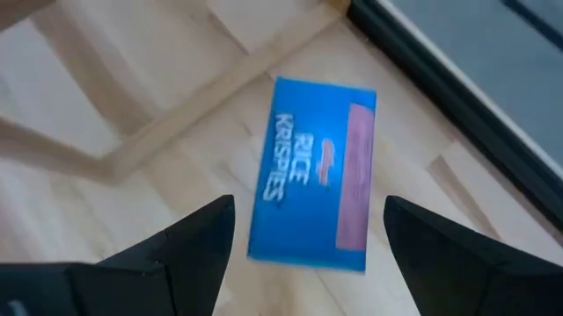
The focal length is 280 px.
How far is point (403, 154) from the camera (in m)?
0.24
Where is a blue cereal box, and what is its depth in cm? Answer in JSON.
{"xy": [311, 201], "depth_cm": 10.0}
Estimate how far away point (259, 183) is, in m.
0.10
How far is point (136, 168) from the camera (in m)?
0.22
